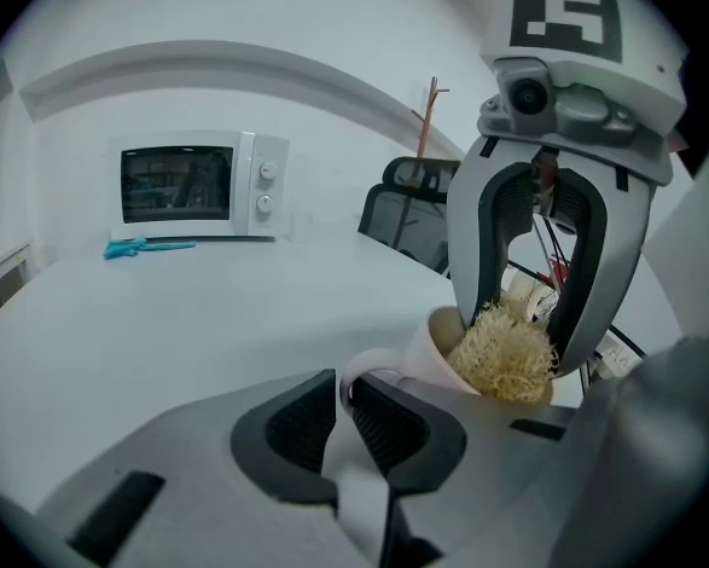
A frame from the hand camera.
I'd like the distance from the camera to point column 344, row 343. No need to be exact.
0.19 meters

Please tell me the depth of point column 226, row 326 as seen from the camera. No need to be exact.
0.17 meters

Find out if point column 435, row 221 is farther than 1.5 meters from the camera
Nope

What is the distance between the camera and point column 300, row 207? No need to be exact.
0.84 meters

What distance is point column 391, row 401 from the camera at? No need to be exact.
0.07 meters

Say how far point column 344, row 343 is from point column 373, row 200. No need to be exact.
0.79 meters

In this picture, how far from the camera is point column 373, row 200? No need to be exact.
0.83 meters

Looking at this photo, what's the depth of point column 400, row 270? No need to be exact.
0.46 meters

